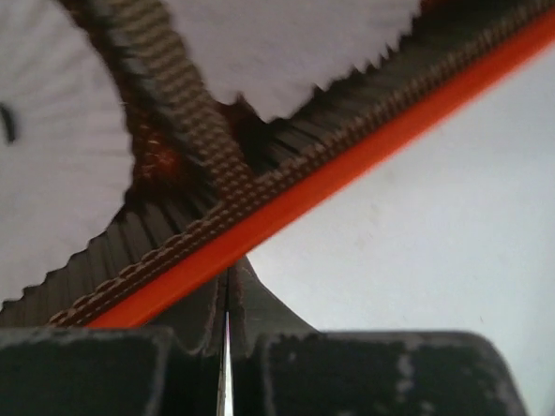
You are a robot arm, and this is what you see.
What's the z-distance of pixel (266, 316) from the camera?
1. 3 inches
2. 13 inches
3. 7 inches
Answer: 1. 3 inches
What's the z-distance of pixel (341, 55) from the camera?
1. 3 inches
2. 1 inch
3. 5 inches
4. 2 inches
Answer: 3. 5 inches
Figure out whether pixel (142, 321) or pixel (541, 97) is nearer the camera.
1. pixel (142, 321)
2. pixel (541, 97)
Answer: 1. pixel (142, 321)
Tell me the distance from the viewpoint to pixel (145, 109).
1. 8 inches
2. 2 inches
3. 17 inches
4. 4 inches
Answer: 4. 4 inches
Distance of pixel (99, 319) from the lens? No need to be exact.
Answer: 4 inches
